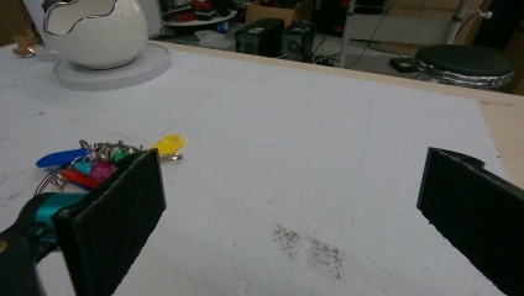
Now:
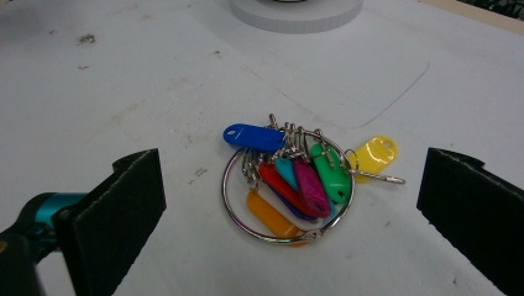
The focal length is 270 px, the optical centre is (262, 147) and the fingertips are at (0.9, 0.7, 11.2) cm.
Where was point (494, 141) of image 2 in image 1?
[250, 121]
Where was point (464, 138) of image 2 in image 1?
[230, 124]
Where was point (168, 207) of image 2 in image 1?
out of view
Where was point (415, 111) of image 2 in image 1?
[200, 117]
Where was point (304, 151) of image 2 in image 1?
[106, 156]
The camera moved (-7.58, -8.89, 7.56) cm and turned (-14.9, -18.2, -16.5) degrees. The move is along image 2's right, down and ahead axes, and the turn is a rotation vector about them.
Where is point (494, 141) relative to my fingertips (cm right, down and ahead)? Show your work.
Match in image 1: (250, 121)
Lens distortion: small
With the camera's turn undone = (250, 121) rotated by (14.9, 18.2, 16.5) degrees = (359, 55)
Parallax in x = 359 - 494 = -135 px
Pixels from centre = 359 - 262 = 97 px
Depth = (focal length * move right - pixels from centre * move ahead) / parallax = (270 * (-7.58) - 97 * 7.56) / (-135) = (-2046.6 - 733.32) / (-135) = -2779.92 / (-135) = 20.6 cm
Right of the camera ~ 18.0 cm
Down from the camera ~ -0.5 cm
Offset = (right, down, depth) - fingertips = (18.0, -0.5, 20.6) - (0.9, 0.7, 11.2) = (17.1, -1.2, 9.4) cm
Would the fingertips close on that exact spot? no
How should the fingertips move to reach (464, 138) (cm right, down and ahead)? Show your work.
Match in image 1: (230, 124)
Lens distortion: small
With the camera's turn undone = (230, 124) rotated by (14.9, 18.2, 16.5) degrees = (336, 53)
Parallax in x = 336 - 464 = -128 px
Pixels from centre = 336 - 262 = 74 px
Depth = (focal length * move right - pixels from centre * move ahead) / parallax = (270 * (-7.58) - 74 * 7.56) / (-128) = (-2046.6 - 559.44) / (-128) = -2606.04 / (-128) = 20.4 cm
Right of the camera ~ 15.5 cm
Down from the camera ~ -0.7 cm
Offset = (right, down, depth) - fingertips = (15.5, -0.7, 20.4) - (0.9, 0.7, 11.2) = (14.6, -1.4, 9.2) cm
Would the fingertips close on that exact spot? no
